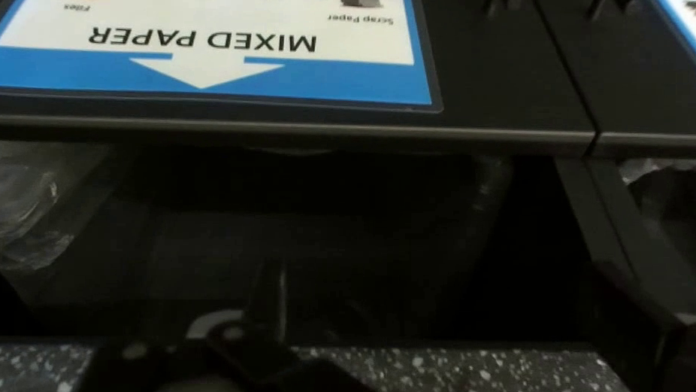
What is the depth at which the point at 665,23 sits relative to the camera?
42.2 centimetres

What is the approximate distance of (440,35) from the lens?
387 millimetres

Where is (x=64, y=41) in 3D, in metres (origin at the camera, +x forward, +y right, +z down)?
(0.348, -0.182, -0.099)

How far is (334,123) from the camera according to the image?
12.59 inches

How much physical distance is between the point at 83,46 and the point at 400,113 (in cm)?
20.5

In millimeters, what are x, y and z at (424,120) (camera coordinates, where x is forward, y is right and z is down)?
(329, 45, -45)

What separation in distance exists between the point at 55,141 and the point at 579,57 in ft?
1.117

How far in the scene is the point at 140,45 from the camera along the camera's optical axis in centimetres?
35.1

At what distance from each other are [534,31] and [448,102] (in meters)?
0.112

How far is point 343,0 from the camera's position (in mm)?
405

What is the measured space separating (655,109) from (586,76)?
0.047 meters

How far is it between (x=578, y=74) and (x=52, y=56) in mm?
337

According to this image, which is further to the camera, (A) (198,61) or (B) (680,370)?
(A) (198,61)

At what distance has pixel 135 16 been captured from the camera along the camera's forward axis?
1.219ft

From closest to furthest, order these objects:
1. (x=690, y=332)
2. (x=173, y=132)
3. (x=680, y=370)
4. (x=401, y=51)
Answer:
(x=680, y=370) → (x=690, y=332) → (x=173, y=132) → (x=401, y=51)

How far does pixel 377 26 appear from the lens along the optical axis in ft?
1.268

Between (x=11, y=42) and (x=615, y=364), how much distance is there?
1.220 ft

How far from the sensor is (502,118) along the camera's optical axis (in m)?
0.336

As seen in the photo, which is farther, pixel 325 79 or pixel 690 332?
pixel 325 79

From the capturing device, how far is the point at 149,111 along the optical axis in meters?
0.313

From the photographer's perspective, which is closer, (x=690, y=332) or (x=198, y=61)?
(x=690, y=332)

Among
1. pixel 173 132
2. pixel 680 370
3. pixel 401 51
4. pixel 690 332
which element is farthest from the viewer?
pixel 401 51

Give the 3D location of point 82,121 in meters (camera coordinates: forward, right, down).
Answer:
(0.307, -0.150, -0.042)
